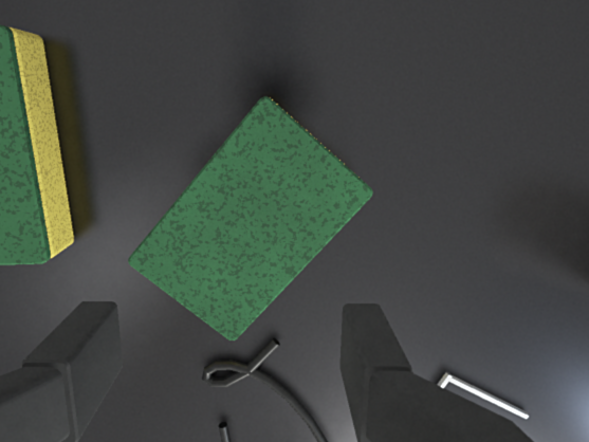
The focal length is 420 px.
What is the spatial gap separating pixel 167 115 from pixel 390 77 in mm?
119

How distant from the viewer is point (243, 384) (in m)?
0.27

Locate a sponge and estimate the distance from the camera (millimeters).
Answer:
(250, 220), 196 millimeters

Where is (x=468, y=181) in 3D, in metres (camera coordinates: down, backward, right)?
(-0.022, -0.236, 0.096)

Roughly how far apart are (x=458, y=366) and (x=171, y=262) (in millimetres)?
188

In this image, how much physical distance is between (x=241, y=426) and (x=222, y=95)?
207mm

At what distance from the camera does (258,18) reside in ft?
0.68

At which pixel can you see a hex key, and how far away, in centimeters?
(481,393), 27.1 centimeters

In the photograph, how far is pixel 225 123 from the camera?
22.1 cm

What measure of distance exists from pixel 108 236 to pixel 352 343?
7.15 inches

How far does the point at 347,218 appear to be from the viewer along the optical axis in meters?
0.20

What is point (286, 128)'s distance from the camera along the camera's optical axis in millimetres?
185

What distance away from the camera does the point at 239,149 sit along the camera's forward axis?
0.19 metres

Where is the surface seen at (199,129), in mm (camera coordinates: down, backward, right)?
(-49, -221, -51)

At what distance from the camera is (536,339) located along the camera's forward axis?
26.6 centimetres

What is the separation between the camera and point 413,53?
0.22 m
